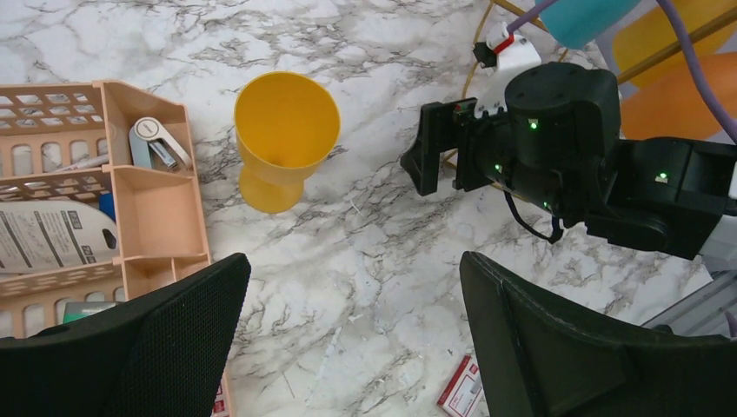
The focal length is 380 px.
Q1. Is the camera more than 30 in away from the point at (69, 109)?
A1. no

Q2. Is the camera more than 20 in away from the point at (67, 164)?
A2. no

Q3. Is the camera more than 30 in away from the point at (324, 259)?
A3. no

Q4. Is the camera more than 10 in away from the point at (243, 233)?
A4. yes

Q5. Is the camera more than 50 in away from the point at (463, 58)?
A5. no

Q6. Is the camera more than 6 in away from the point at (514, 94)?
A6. yes

